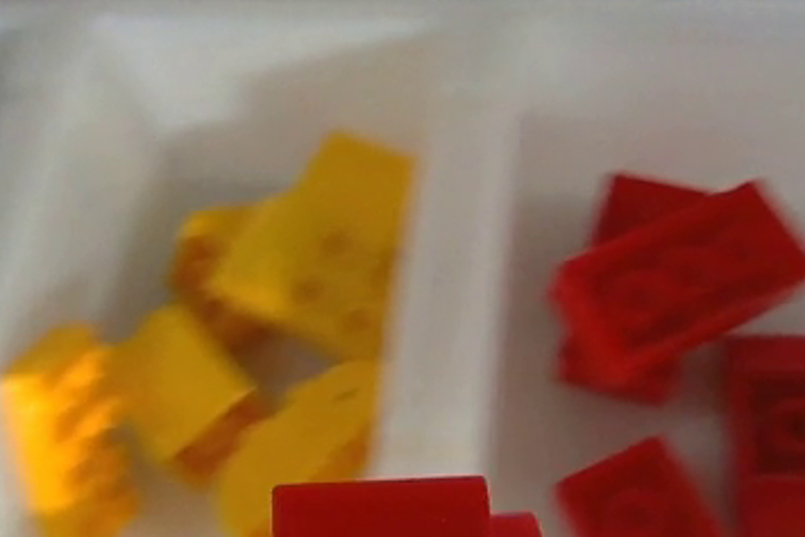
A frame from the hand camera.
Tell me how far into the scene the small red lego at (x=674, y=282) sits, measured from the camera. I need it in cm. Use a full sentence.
The z-distance from the camera to the small red lego at (x=674, y=282) is 23.0 cm.

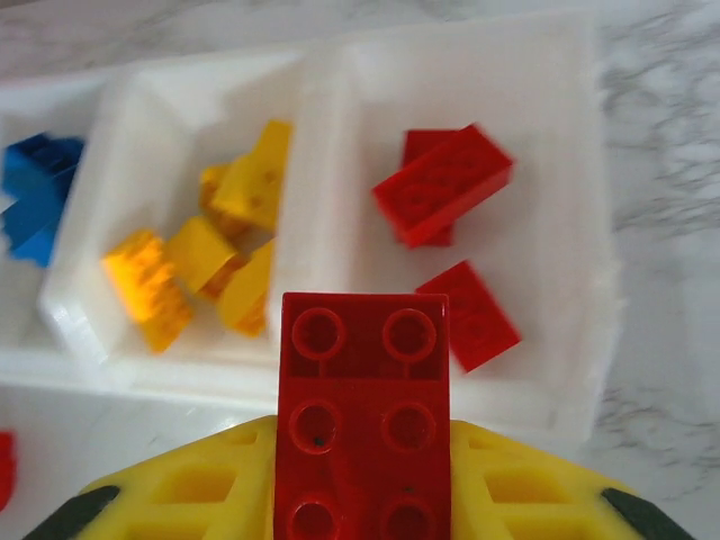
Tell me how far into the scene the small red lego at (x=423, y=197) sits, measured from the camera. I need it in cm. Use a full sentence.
The z-distance from the camera to the small red lego at (x=423, y=197) is 21.5 cm.

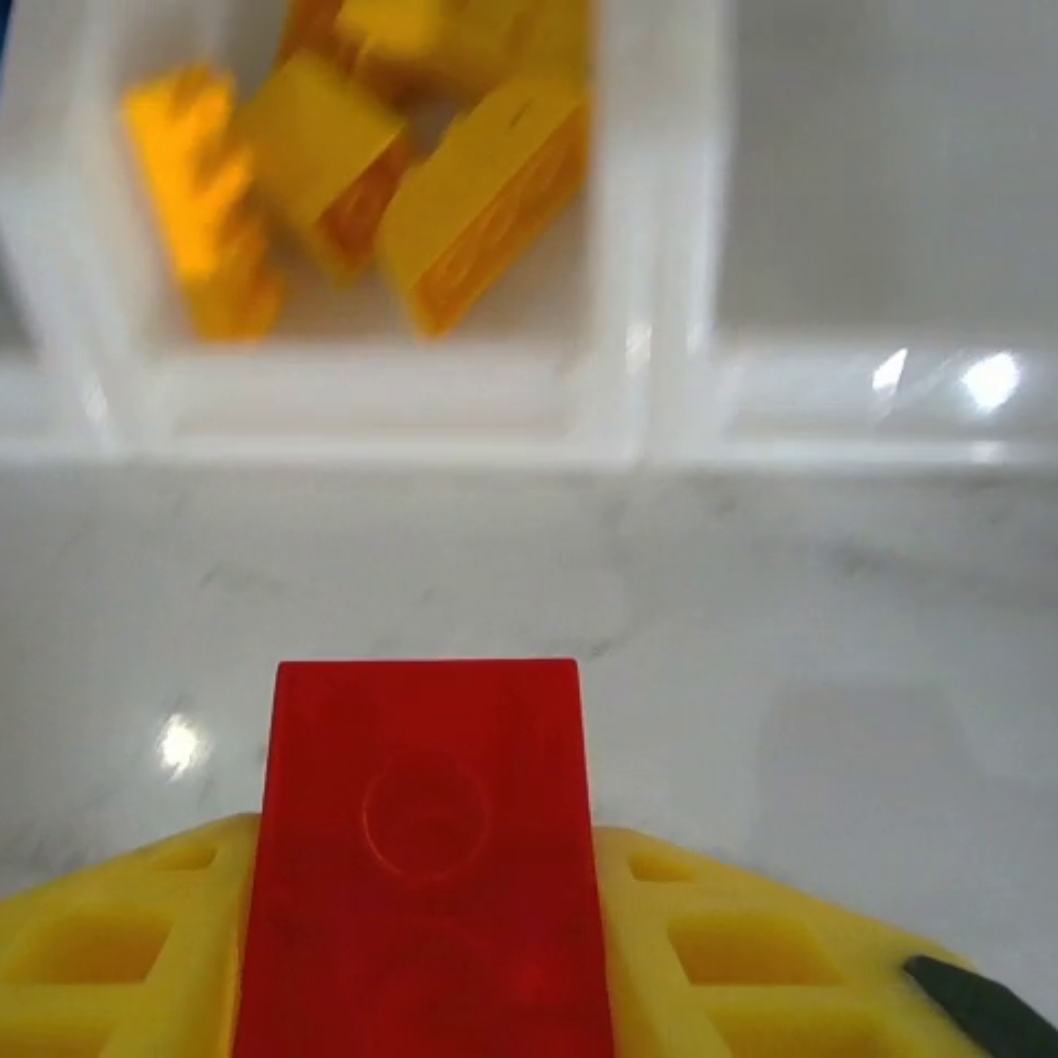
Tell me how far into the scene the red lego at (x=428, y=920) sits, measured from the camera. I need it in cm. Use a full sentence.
The z-distance from the camera to the red lego at (x=428, y=920) is 7.5 cm.

